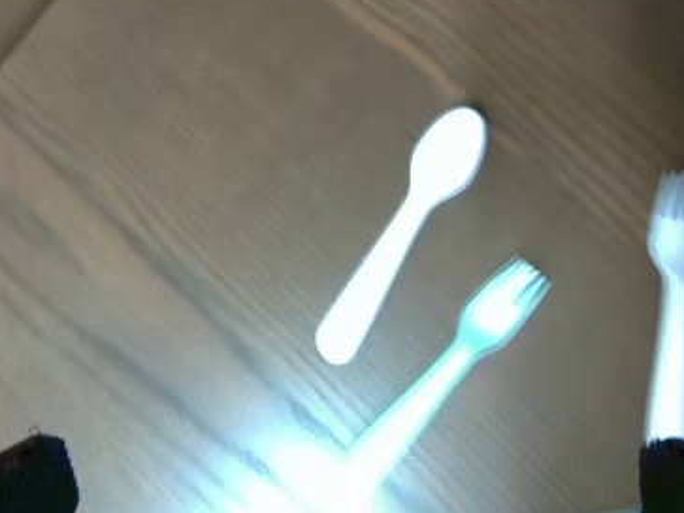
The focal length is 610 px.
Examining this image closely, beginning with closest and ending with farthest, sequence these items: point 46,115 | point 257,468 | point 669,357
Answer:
1. point 669,357
2. point 257,468
3. point 46,115

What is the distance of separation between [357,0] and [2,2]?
22.7cm

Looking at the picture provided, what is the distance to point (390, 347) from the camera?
353 millimetres

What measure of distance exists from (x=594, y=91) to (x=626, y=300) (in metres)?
0.12

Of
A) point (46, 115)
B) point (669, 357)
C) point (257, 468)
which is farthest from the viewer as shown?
point (46, 115)

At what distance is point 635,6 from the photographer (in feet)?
1.12

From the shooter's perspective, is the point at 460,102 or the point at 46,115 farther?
the point at 46,115

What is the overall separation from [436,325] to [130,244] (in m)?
0.19

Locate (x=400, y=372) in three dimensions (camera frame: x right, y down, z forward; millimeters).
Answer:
(34, 66, 351)

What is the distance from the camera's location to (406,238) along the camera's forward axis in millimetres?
352

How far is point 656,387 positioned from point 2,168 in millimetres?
414

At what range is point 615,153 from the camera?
33.9cm

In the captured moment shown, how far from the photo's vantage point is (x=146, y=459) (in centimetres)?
37.3

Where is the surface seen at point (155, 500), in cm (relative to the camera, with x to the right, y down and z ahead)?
(-11.3, 14.8, 37.1)

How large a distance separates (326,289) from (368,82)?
0.12 m

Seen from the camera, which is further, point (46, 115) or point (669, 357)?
point (46, 115)

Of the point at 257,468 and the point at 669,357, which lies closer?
the point at 669,357

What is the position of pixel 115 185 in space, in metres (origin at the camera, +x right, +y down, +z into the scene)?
(-0.140, -0.044, 0.381)

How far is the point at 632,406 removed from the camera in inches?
13.10

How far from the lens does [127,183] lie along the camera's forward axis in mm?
380

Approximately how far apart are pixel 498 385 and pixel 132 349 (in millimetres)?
219

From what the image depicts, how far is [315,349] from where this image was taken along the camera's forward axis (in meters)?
0.36

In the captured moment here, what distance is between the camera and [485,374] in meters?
0.34
